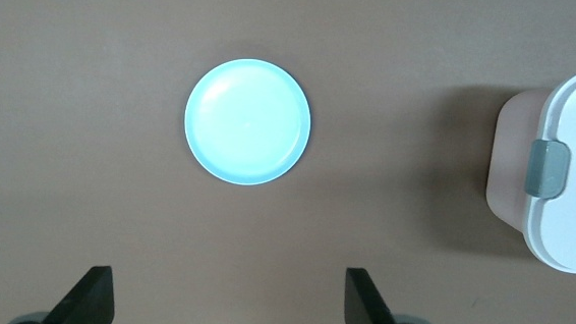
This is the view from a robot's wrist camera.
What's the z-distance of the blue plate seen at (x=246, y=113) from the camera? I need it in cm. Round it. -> Around 59 cm
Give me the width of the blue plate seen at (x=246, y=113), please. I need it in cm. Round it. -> Around 19 cm
